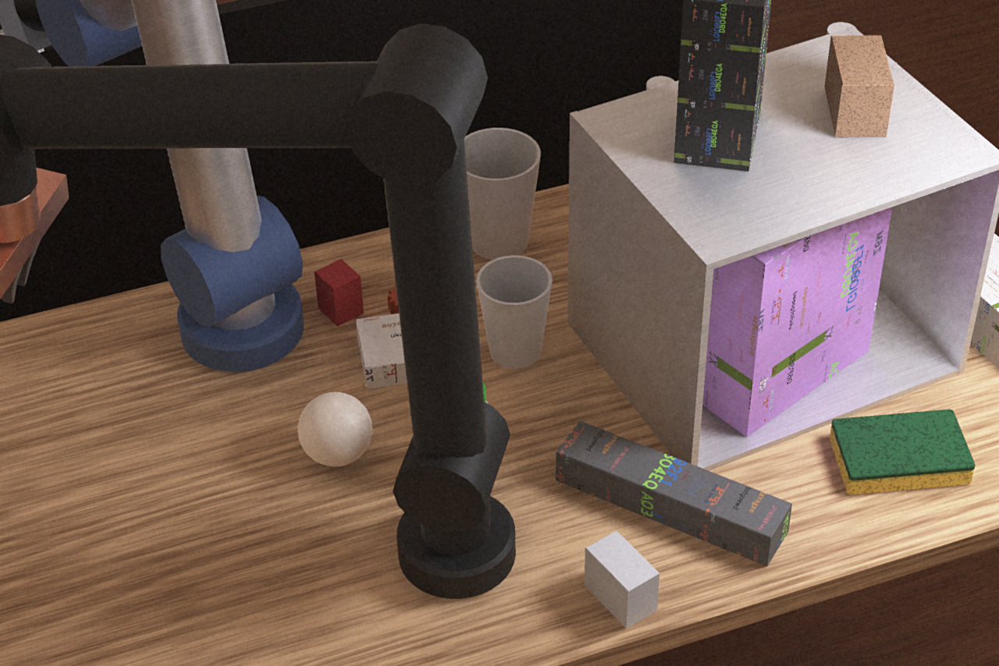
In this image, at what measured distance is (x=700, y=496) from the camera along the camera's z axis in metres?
1.549

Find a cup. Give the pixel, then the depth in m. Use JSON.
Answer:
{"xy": [504, 197], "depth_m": 1.778}

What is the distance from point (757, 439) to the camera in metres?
1.641

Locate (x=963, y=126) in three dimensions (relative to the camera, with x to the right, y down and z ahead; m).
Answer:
(0.404, -0.180, 1.578)

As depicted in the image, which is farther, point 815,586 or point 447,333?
point 815,586

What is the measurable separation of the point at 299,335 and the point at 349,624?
35.2cm

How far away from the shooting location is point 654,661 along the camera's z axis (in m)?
2.516

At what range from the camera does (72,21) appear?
1.659 m

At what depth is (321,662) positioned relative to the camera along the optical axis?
1474 mm

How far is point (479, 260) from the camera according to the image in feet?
6.052

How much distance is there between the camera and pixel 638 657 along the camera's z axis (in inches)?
59.20

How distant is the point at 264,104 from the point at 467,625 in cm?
49.4

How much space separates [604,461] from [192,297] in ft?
1.380

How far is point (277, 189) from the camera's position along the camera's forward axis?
7.136 feet

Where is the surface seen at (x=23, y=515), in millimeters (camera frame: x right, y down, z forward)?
(-420, 161, 1599)

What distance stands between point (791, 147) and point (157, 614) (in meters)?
0.669

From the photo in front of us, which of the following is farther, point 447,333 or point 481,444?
point 481,444

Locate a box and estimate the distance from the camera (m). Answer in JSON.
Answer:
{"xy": [791, 320], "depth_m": 1.586}

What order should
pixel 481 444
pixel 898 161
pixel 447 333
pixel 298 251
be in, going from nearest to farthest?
pixel 447 333 → pixel 481 444 → pixel 898 161 → pixel 298 251
